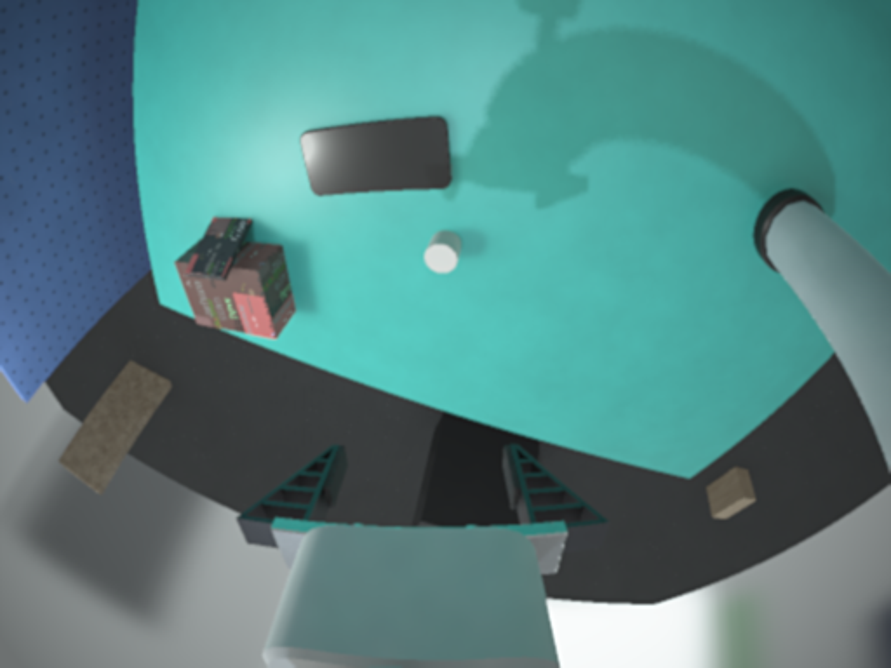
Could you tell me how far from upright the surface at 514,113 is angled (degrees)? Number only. 90
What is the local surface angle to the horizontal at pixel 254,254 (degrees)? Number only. 90
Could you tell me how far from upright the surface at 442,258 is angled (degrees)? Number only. 89
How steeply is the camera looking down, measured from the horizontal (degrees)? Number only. 48
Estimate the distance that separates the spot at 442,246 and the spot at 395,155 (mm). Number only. 93
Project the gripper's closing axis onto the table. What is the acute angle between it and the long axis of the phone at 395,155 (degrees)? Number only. 4
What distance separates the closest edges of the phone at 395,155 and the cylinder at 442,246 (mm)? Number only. 44
